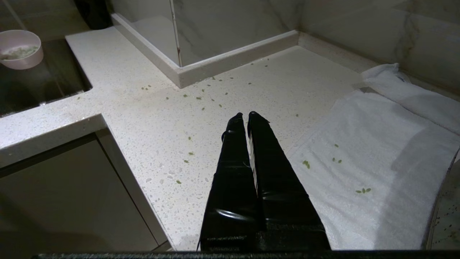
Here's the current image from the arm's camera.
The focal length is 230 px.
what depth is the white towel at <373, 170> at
The depth is 372 mm.

